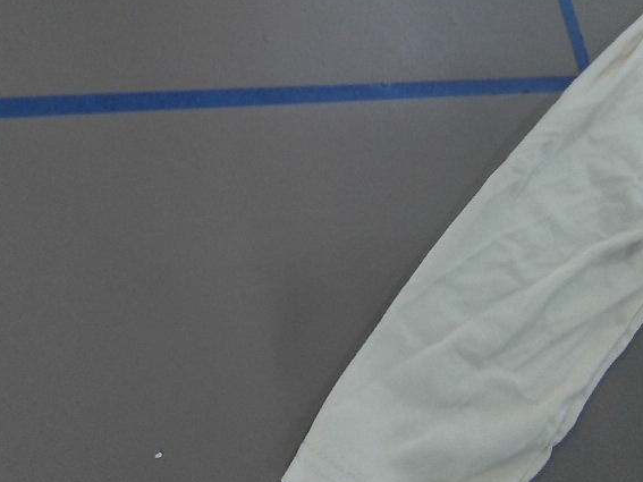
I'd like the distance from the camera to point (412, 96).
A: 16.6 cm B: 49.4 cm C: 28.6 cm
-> C
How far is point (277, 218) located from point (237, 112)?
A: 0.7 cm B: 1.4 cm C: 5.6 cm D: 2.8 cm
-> C
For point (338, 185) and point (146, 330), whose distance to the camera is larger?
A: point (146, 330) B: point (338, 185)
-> B
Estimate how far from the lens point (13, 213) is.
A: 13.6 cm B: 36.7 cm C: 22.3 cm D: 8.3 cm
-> C
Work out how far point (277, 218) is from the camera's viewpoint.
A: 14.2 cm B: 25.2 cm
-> B
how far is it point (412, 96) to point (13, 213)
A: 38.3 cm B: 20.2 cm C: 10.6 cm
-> B
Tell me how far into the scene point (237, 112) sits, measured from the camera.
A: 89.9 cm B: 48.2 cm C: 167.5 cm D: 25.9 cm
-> D
